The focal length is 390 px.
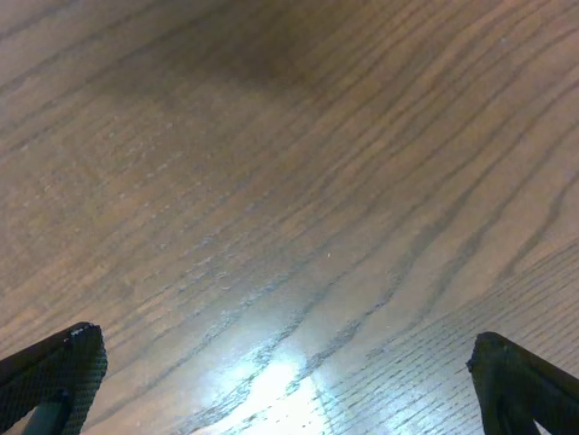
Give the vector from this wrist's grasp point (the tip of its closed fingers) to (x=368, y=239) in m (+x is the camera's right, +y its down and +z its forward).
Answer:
(0.042, -0.023, 0.107)

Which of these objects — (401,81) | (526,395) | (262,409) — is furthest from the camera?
(262,409)

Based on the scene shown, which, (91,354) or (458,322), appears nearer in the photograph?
(91,354)

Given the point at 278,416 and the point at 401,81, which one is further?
the point at 278,416

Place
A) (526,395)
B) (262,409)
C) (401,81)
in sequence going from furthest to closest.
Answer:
(262,409)
(401,81)
(526,395)

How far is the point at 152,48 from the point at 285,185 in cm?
9.4

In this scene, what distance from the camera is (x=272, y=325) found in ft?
0.681

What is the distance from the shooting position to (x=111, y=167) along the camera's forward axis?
197 millimetres

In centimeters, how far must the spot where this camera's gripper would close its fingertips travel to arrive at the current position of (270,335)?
11.7

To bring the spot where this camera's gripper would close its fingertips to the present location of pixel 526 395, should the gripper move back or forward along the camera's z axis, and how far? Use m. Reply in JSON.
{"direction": "back", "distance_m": 0.019}

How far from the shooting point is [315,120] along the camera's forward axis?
0.195 meters

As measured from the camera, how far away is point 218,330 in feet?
0.682

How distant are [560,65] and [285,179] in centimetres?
14.7

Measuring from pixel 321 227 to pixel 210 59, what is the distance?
0.328ft

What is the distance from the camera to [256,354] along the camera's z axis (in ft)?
0.688

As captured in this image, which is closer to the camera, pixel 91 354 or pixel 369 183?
pixel 91 354

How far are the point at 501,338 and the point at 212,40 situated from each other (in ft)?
0.576

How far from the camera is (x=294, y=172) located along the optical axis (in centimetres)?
19.8

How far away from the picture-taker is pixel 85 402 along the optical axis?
9.0 centimetres

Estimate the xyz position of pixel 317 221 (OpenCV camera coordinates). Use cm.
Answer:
(1.4, 0.2, 20.1)

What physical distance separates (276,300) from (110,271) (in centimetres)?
8.9

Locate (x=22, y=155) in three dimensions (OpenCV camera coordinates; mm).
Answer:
(-137, -32, 197)

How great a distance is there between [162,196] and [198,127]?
40 millimetres

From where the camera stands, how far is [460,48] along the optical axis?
0.191m

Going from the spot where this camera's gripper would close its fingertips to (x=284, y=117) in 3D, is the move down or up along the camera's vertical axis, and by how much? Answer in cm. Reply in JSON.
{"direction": "up", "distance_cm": 8.4}

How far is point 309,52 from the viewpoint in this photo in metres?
0.191

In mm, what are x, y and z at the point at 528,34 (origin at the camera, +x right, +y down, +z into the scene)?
(117, -89, 191)
